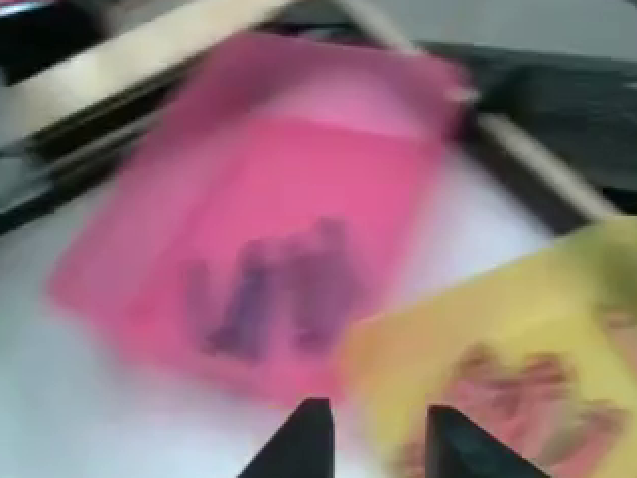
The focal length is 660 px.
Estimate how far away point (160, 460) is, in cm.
39.0
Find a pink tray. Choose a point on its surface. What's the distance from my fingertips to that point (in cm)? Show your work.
Where the fingertips would meet: pixel (382, 434), depth ≈ 10.9 cm
Pink tray: pixel (234, 257), depth ≈ 45.8 cm
Ahead = object depth − fingertip depth = 45.8 − 10.9 = 34.9 cm
Right of the fingertips ≈ -6.9 cm
Down from the fingertips ≈ -6.5 cm
Straight-line distance = √(ahead² + right² + down²) = √(34.9² + (-6.9)² + (-6.5)²) = 36.2 cm
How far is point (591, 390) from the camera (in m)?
0.367
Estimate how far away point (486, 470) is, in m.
0.079
